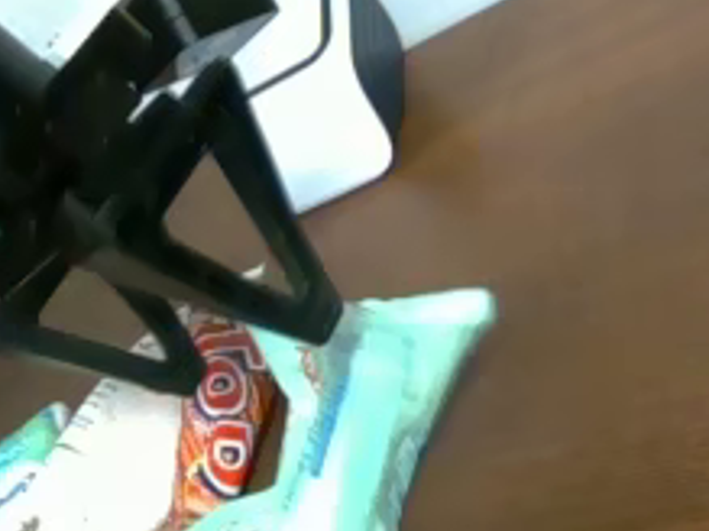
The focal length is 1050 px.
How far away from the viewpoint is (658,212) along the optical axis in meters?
0.396

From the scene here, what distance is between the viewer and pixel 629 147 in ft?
1.433

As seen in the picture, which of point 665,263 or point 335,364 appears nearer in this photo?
point 335,364

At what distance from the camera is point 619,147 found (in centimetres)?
44.0

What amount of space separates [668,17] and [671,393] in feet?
0.757

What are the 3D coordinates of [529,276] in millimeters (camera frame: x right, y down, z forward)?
(66, 5, 412)

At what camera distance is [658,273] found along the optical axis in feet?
1.219

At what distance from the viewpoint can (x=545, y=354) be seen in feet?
1.222

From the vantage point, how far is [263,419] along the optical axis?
16.78 inches

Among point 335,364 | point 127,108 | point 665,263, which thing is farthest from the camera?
point 665,263

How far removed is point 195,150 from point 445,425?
150 millimetres

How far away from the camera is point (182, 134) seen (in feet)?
0.881

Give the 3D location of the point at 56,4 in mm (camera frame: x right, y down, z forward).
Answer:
(-195, -170, 676)

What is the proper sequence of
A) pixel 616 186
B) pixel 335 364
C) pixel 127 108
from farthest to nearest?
pixel 616 186
pixel 335 364
pixel 127 108

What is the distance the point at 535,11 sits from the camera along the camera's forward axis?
22.92 inches

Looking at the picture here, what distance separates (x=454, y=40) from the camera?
2.027 ft

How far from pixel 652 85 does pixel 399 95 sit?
16.2cm

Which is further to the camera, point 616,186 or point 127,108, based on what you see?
point 616,186

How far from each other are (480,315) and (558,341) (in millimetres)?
33

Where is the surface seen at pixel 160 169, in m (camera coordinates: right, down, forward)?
(-0.050, -0.024, 0.265)

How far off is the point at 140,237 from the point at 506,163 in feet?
0.859

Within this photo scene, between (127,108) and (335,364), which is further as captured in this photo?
(335,364)
